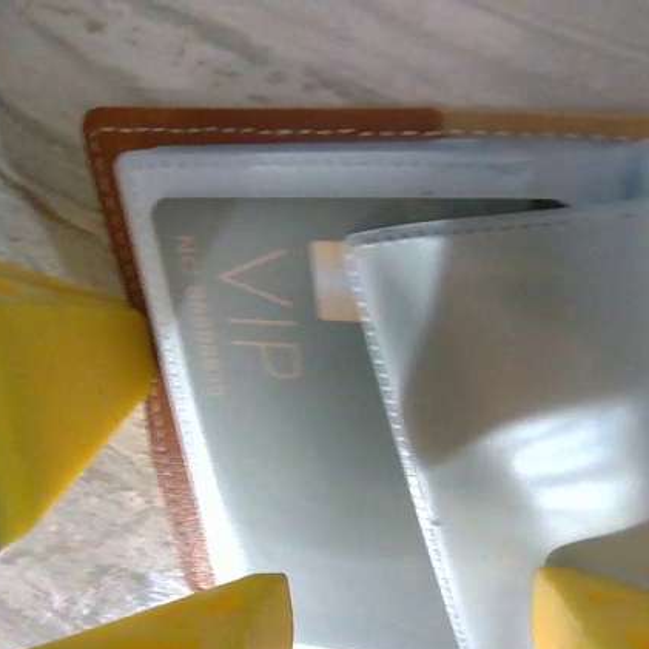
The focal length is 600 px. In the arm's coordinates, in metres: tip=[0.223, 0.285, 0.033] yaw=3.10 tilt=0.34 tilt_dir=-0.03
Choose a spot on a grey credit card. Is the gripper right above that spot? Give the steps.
Grey credit card: pixel (281, 463)
Spot straight below the gripper: (430, 557)
Gap right in the picture ≈ -0.027 m
Gap up in the picture ≈ 0.014 m
Picture right, in the arm's axes = (cos(yaw), sin(yaw)) = (cos(3.10), sin(3.10)) = (-0.999, 0.042)
Picture up, in the arm's axes = (-sin(yaw), cos(yaw)) = (-0.042, -0.999)
Move = gap right × picture right + gap up × picture up = -0.027 × (-0.999, 0.042) + 0.014 × (-0.042, -0.999) = (0.026, -0.015) m
Target = tip + move = (0.223, 0.285) + (0.026, -0.015) = (0.249, 0.270) m
Distance to move = √(0.026² + (-0.015)²) = 0.030 m
Lined up (within 0.02 m)? 0.030 ≥ 0.02, so no
